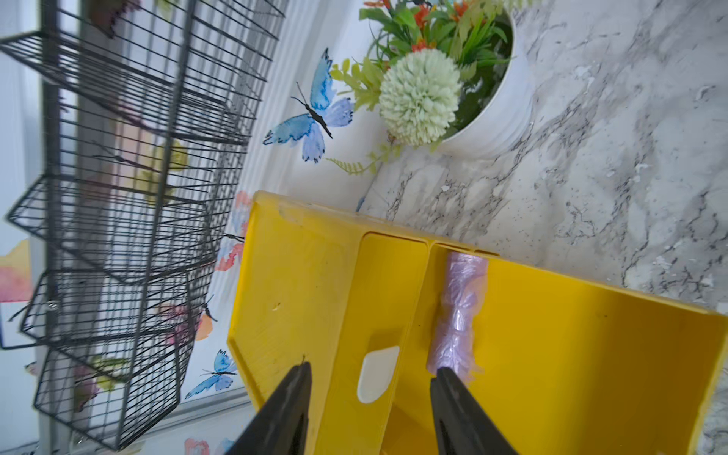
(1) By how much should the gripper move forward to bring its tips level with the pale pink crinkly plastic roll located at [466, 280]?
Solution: Something like 11.9 cm.
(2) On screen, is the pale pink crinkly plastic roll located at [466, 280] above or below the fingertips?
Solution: The pale pink crinkly plastic roll located at [466, 280] appears above the fingertips in the picture.
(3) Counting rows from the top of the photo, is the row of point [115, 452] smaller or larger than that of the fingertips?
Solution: The row number is larger for point [115, 452].
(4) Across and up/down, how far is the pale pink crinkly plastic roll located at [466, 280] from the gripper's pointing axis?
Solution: Shift 8.6 cm right and 4.8 cm down.
